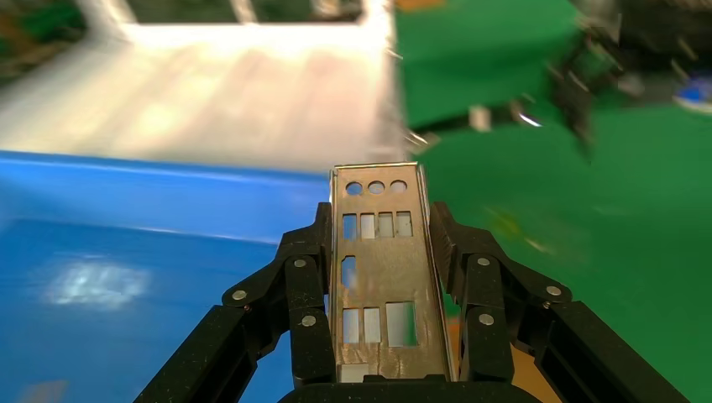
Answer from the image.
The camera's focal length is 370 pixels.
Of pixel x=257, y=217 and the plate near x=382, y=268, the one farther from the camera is pixel x=257, y=217.
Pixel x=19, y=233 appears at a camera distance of 285 mm.
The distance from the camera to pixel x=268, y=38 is 470 mm.
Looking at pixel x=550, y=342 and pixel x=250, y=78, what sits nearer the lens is pixel x=550, y=342.
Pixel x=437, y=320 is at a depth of 134 mm.
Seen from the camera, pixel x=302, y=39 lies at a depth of 464 mm.
